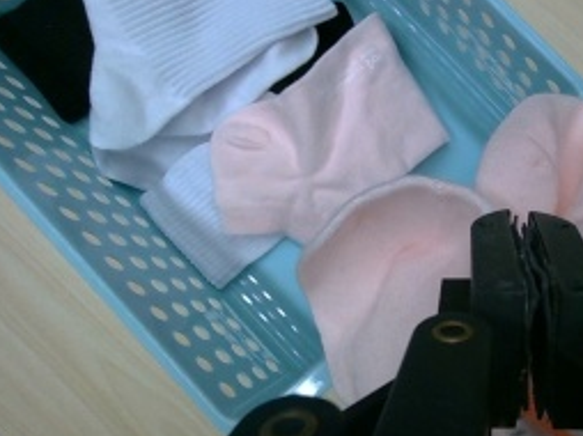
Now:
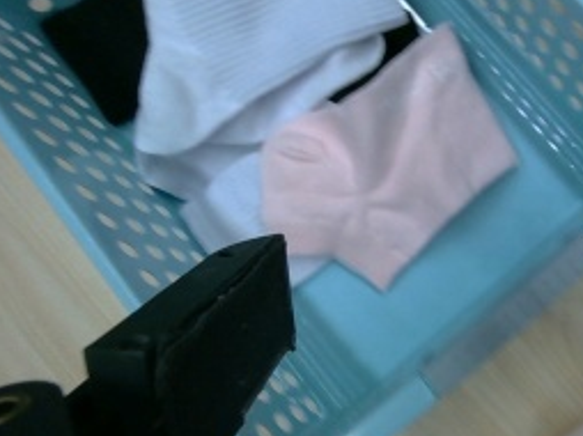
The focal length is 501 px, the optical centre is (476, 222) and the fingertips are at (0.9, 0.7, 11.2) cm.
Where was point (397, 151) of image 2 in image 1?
[335, 135]
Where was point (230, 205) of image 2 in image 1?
[186, 192]
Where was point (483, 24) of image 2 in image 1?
[413, 12]
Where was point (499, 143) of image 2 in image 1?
[429, 122]
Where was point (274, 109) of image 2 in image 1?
[219, 101]
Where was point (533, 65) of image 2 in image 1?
[459, 49]
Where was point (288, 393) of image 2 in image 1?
[250, 356]
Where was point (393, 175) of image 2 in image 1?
[333, 158]
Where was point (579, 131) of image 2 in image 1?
[504, 108]
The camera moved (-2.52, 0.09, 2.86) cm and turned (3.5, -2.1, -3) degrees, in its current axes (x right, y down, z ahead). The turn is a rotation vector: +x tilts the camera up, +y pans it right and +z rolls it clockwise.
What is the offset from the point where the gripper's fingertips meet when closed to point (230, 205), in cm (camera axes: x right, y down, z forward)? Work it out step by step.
Same point in image 1: (186, 192)
Lens distortion: small, but the point shifts too little to triangulate reliably
Depth by eye ≈ 24.9 cm
Right of the camera = (x − centre x) × depth / focal length = (230 − 476) × 24.9 / 501 = -12.2 cm
Down from the camera = (y − centre y) × depth / focal length = (205 − 222) × 24.9 / 501 = -0.8 cm
Offset = (right, down, depth) − fingertips = (-12.2, -0.8, 24.9) − (0.9, 0.7, 11.2) = (-13.1, -1.5, 13.7) cm
Between the fingers? no
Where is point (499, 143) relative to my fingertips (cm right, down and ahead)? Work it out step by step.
Same point in image 1: (429, 122)
Lens distortion: small
With the camera's turn undone = (429, 122) rotated by (-3.5, 2.1, 3) degrees = (452, 152)
Parallax in x = 452 − 499 = -47 px
Pixels from centre = 452 − 476 = -24 px
Depth = (focal length × move right − pixels from centre × move ahead) / parallax = (501 × (-2.52) − (-24) × 2.86) / (-47) = (-1262.52 − (-68.64)) / (-47) = -1193.88 / (-47) = 25.4 cm
Right of the camera = (x − centre x) × depth / focal length = (499 − 476) × 25.4 / 501 = 1.2 cm
Down from the camera = (y − centre y) × depth / focal length = (143 − 222) × 25.4 / 501 = -4.0 cm
Offset = (right, down, depth) − fingertips = (1.2, -4.0, 25.4) − (0.9, 0.7, 11.2) = (0.3, -4.7, 14.2) cm
Between the fingers? no
